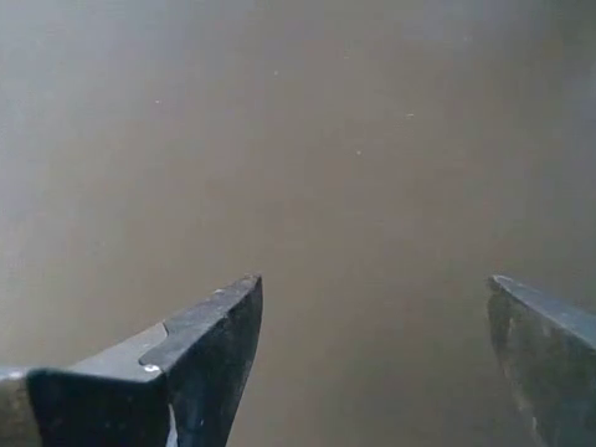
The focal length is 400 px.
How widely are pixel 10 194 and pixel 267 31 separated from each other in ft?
0.631

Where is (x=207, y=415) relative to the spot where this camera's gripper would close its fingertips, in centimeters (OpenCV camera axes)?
(-3.7, 2.0, -2.4)

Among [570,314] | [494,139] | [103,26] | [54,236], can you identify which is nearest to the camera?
[570,314]

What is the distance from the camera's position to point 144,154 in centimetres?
24.5

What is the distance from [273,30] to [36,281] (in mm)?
201

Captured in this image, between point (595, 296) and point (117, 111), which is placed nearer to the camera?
point (595, 296)

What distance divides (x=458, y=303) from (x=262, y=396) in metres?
0.095

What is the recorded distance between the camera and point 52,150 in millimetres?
269

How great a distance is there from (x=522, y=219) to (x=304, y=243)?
0.323ft

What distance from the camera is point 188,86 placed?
0.824ft

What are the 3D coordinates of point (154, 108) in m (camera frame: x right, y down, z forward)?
(-0.087, -0.070, 0.254)

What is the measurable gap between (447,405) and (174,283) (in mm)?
141

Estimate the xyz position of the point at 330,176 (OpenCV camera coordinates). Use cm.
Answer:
(1.7, -2.3, 20.2)

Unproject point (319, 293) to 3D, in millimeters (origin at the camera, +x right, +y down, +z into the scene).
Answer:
(10, 32, 185)

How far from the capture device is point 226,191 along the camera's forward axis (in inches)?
8.61

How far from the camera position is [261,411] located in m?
0.177

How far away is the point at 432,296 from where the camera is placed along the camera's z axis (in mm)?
169

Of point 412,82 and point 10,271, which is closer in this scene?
point 412,82

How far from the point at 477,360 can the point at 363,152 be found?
10.9cm

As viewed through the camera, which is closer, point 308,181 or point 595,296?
point 595,296

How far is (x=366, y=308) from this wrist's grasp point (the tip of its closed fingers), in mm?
72

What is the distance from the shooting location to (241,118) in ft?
0.757

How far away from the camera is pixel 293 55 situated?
0.234m

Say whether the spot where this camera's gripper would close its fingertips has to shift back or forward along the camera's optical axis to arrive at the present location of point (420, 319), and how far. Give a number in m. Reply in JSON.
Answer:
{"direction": "forward", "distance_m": 0.060}

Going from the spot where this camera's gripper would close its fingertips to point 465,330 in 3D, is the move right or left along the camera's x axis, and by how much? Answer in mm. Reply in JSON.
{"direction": "right", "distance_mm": 51}

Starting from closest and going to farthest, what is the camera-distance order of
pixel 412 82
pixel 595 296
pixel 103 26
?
pixel 595 296
pixel 412 82
pixel 103 26

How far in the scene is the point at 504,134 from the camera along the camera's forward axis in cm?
18.1
